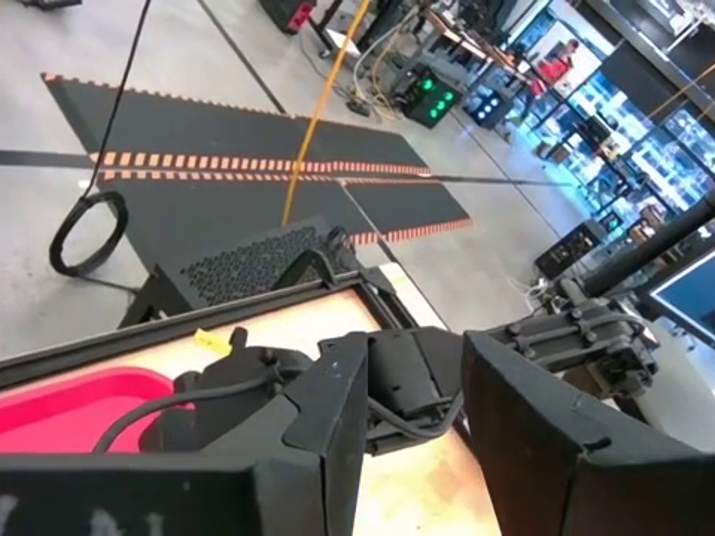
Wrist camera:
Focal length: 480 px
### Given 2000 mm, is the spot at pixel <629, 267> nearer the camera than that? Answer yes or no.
Yes

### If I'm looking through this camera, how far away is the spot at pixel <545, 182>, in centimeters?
574.3 cm

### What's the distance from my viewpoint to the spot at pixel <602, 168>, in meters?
5.420 m

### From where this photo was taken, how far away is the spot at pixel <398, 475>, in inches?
24.6 in

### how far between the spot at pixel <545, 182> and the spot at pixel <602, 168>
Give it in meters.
0.632 m

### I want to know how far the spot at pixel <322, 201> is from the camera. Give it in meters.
2.732 m

